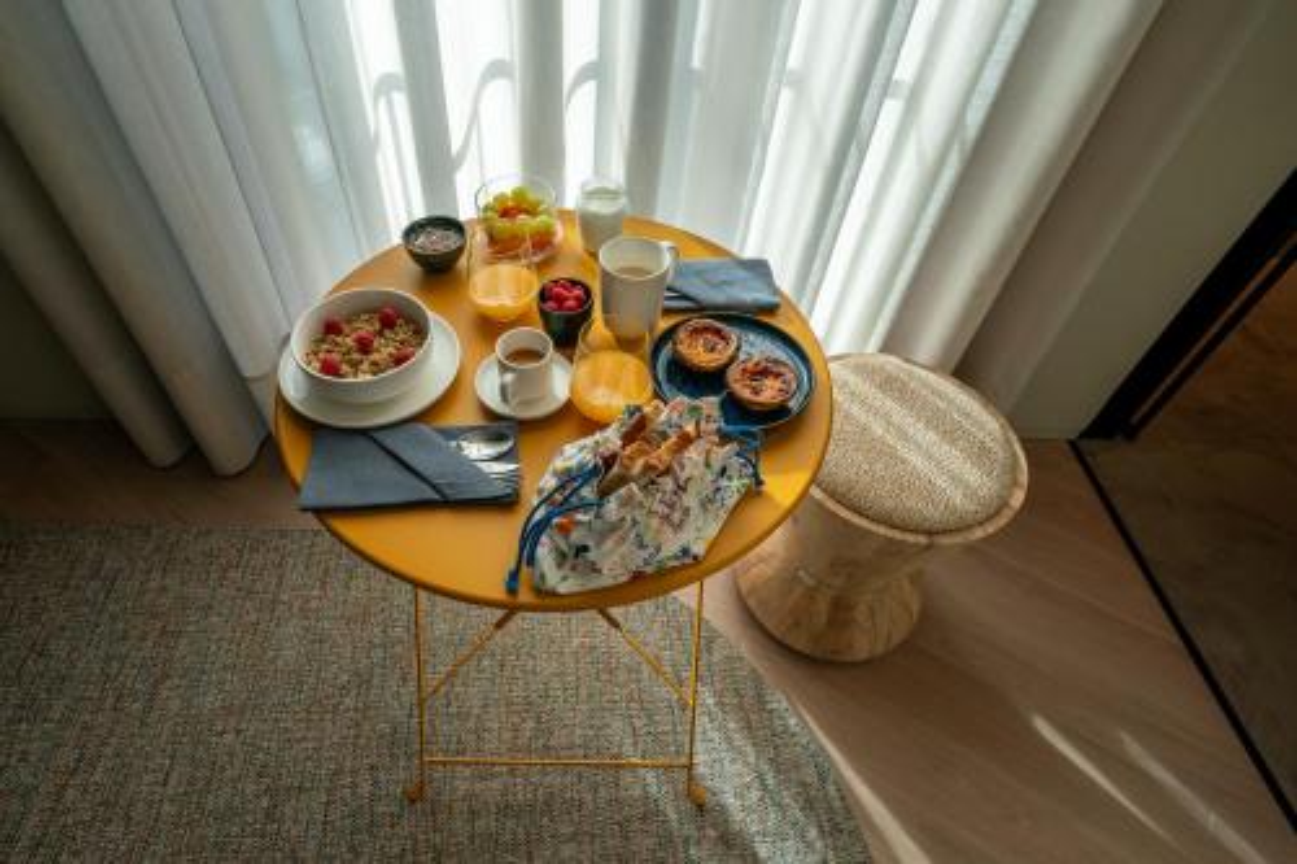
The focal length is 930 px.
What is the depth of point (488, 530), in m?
0.911
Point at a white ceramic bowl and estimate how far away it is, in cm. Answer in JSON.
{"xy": [354, 307], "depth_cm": 103.4}
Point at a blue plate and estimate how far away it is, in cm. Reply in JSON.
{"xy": [717, 380], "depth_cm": 104.6}
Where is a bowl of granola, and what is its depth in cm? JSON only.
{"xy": [364, 343], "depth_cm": 99.8}
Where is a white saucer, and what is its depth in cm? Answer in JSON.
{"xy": [385, 408], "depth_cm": 98.7}
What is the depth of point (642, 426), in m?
0.910
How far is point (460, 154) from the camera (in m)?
1.391
